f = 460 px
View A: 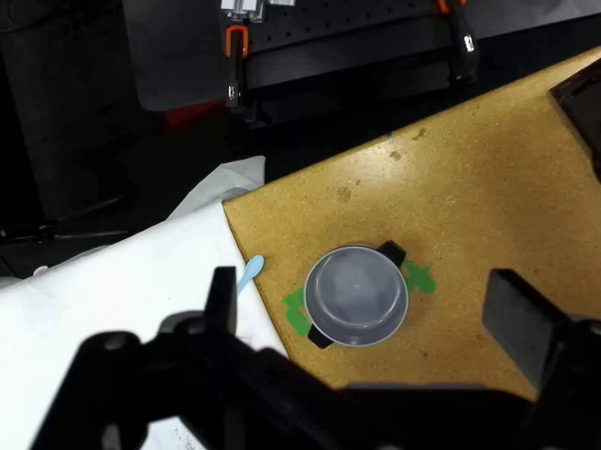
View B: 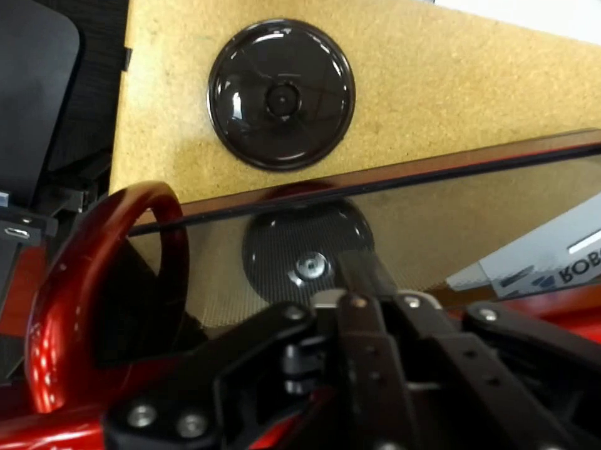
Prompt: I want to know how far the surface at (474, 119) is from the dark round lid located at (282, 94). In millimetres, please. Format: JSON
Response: {"result_mm": 172}

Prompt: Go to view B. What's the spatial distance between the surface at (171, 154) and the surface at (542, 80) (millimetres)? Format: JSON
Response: {"result_mm": 328}

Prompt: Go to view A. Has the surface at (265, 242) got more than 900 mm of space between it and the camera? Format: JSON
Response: {"result": false}

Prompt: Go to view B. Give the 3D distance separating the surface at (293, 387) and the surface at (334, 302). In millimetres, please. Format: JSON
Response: {"result_mm": 28}

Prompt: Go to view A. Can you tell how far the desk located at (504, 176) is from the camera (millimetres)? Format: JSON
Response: {"result_mm": 578}

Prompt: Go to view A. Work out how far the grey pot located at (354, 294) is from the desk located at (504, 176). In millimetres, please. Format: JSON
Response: {"result_mm": 238}

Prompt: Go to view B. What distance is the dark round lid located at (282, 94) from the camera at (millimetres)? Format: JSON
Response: {"result_mm": 381}

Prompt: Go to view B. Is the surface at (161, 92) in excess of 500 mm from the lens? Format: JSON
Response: {"result": false}

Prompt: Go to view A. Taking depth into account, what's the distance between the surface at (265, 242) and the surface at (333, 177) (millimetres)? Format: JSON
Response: {"result_mm": 129}

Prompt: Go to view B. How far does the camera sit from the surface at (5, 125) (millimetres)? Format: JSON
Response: {"result_mm": 384}

